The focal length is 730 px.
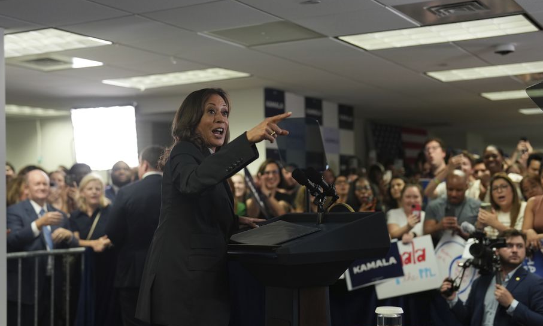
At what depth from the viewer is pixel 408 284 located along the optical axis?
15.7 feet

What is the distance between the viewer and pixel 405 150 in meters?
16.3

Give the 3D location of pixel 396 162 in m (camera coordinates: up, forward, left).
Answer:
(0.01, 13.79, -2.38)

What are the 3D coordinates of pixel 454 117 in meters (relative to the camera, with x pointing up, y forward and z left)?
(0.91, 14.43, -3.63)

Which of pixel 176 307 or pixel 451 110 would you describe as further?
pixel 451 110

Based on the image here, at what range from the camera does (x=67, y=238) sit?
5478mm

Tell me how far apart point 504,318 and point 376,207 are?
7.16 ft

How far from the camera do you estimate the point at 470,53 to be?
7.46 metres

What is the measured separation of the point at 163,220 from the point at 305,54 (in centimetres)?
521

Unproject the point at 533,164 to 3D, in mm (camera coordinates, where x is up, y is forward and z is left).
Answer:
(-14, 6937, -2507)

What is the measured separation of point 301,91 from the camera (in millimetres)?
10259

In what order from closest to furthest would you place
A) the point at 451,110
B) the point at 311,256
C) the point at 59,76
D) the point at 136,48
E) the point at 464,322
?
the point at 311,256 → the point at 464,322 → the point at 136,48 → the point at 59,76 → the point at 451,110

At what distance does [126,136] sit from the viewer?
34.6 ft

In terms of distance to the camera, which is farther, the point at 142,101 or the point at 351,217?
the point at 142,101

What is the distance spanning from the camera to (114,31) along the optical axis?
6073mm

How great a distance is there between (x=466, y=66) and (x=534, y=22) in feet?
6.93

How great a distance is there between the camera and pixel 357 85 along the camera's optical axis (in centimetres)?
981

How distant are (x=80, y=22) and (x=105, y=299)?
2.19m

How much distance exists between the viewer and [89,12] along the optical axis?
5.41 meters

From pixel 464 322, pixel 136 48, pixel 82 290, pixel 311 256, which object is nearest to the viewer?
pixel 311 256

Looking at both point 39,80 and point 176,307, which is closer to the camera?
point 176,307

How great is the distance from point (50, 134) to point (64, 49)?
19.2 feet

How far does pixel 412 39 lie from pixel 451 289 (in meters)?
3.41
